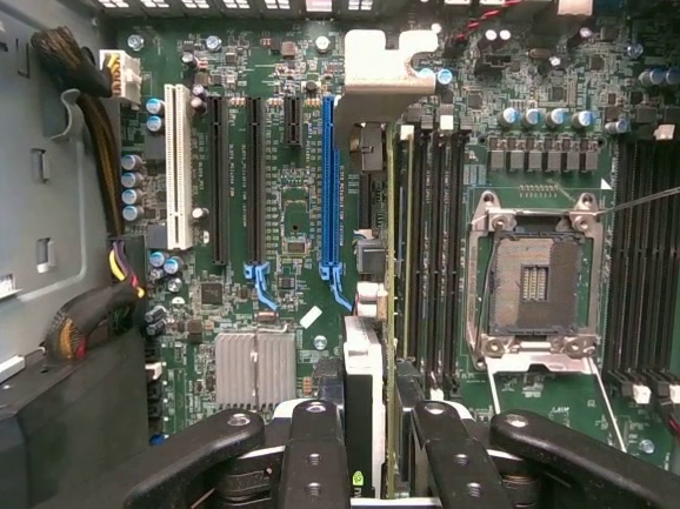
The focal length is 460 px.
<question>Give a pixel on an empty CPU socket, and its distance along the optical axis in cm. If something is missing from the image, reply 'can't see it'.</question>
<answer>537,286, 26 centimeters</answer>
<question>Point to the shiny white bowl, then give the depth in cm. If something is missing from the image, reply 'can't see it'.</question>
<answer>can't see it</answer>
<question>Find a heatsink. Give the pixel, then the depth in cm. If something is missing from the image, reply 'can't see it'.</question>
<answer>258,367, 26 centimeters</answer>
